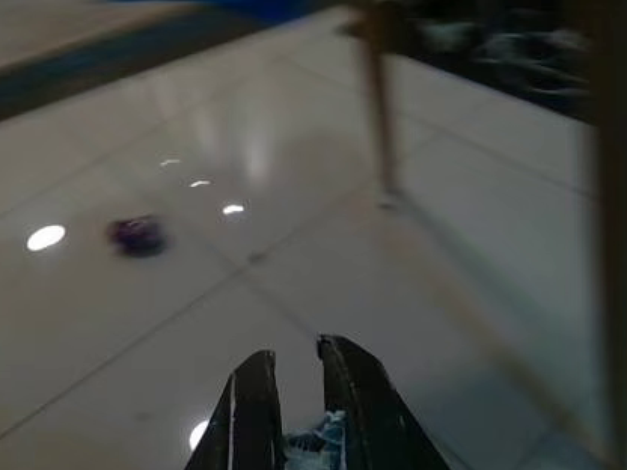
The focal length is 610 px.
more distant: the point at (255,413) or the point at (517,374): The point at (517,374)
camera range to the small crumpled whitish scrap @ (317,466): 8.1 cm
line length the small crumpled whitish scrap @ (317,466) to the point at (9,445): 101.0 cm
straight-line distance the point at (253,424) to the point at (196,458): 0.9 cm
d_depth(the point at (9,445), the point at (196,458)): 83.2 cm
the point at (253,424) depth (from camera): 7.9 cm
